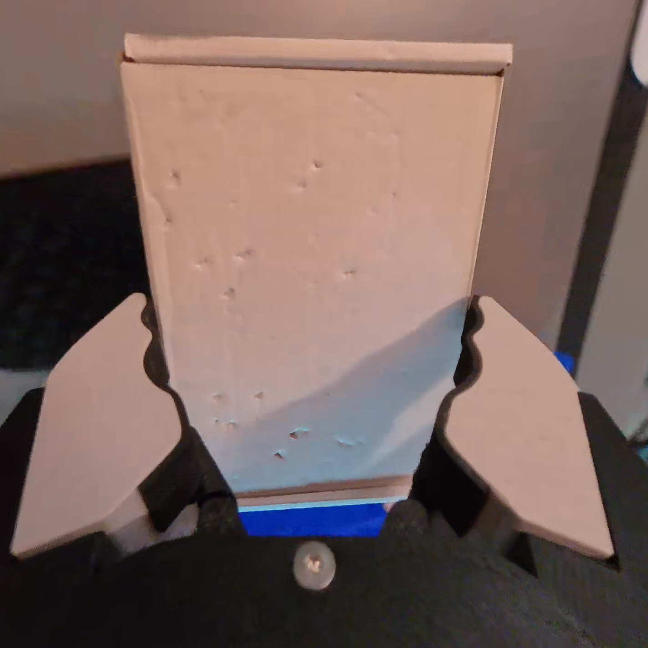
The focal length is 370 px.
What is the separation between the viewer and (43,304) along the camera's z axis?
22.8 cm

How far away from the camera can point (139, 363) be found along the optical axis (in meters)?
0.089

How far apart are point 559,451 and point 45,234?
0.872 ft

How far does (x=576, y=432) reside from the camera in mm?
76

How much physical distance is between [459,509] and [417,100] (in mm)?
100

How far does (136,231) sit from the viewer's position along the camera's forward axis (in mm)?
230

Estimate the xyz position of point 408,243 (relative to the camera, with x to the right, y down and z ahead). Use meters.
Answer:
(0.026, -0.026, 0.115)

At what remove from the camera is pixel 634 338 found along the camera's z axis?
0.499 m

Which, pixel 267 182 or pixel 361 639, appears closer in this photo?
pixel 361 639

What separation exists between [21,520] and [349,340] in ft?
0.300

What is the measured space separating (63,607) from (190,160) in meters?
0.095

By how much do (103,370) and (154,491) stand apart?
0.118 ft

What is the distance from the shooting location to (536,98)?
308 millimetres

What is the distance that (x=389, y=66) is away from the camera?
0.096m

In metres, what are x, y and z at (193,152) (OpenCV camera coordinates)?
(-0.036, -0.047, 0.097)

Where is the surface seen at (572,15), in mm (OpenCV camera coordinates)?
(196, -245, 289)

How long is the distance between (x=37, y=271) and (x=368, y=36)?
0.871ft

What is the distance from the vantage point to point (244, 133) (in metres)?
0.097

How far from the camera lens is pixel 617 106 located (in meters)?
0.338

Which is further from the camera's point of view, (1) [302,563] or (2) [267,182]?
(2) [267,182]
